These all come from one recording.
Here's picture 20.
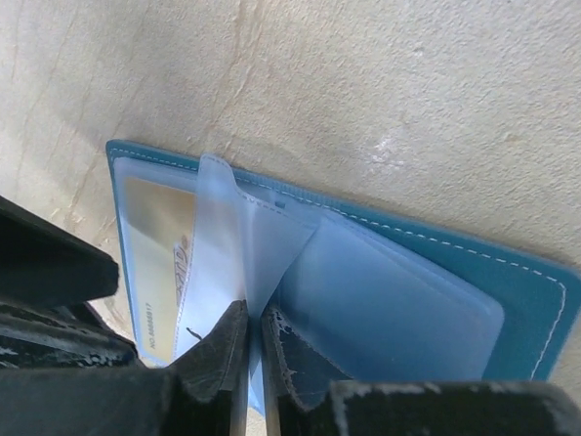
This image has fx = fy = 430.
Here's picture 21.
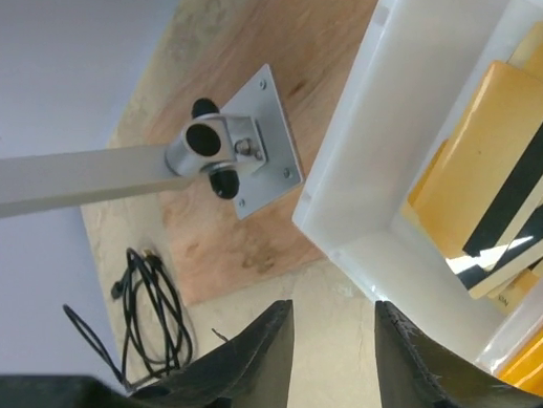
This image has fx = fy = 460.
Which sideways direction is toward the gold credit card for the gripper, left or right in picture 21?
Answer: right
